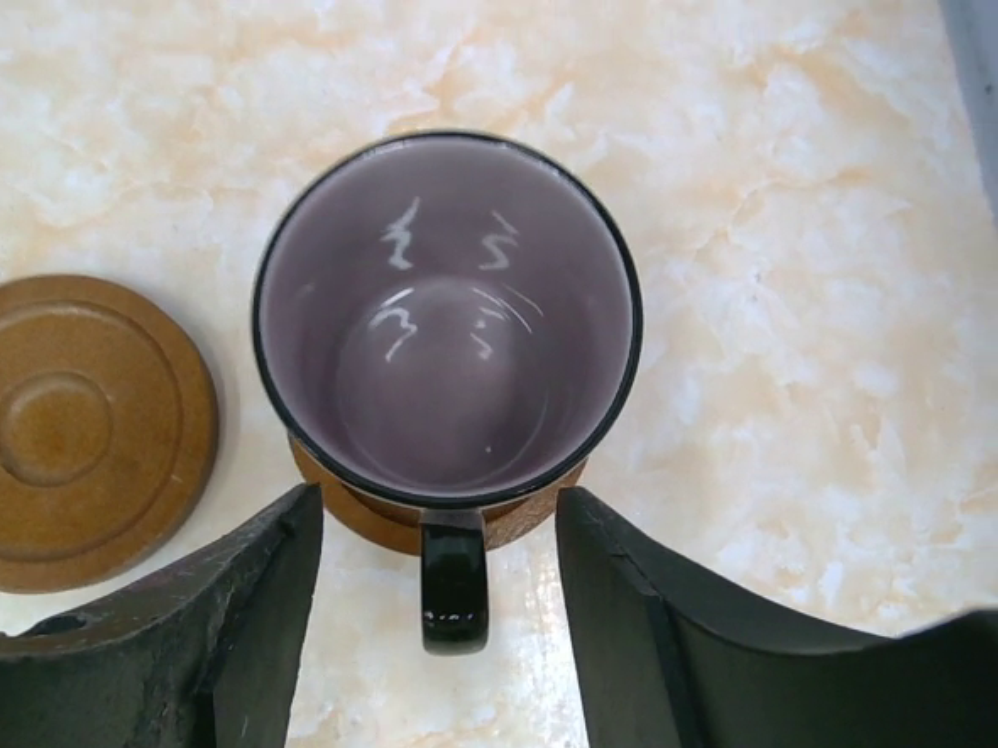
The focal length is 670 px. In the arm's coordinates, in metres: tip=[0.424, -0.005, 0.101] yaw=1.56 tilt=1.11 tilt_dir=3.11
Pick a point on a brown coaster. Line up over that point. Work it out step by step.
Brown coaster: at (68, 430)
Spot straight below the gripper: (440, 501)
Gap right in the image ≈ -0.125 m
Gap up in the image ≈ 0.031 m
Image right, in the arm's axes = (cos(yaw), sin(yaw)) = (cos(1.56), sin(1.56)) = (0.011, 1.000)
Image up, in the arm's axes = (-sin(yaw), cos(yaw)) = (-1.000, 0.011)
Move = gap right × image right + gap up × image up = -0.125 × (0.011, 1.000) + 0.031 × (-1.000, 0.011) = (-0.032, -0.125) m
Target = tip + move = (0.424, -0.005) + (-0.032, -0.125) = (0.392, -0.130) m
Distance to move = √((-0.032)² + (-0.125)²) = 0.129 m
Lined up before the move (within 0.02 m)? 0.129 ≥ 0.02, so no
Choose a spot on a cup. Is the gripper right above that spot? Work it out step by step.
Cup: at (447, 295)
Spot straight below the gripper: (440, 501)
Gap right in the image ≈ 0.003 m
Gap up in the image ≈ 0.064 m
Image right, in the arm's axes = (cos(yaw), sin(yaw)) = (cos(1.56), sin(1.56)) = (0.011, 1.000)
Image up, in the arm's axes = (-sin(yaw), cos(yaw)) = (-1.000, 0.011)
Move = gap right × image right + gap up × image up = 0.003 × (0.011, 1.000) + 0.064 × (-1.000, 0.011) = (-0.064, 0.004) m
Target = tip + move = (0.424, -0.005) + (-0.064, 0.004) = (0.360, -0.001) m
Distance to move = √((-0.064)² + 0.004²) = 0.064 m
Lined up (within 0.02 m)? 0.064 ≥ 0.02, so no
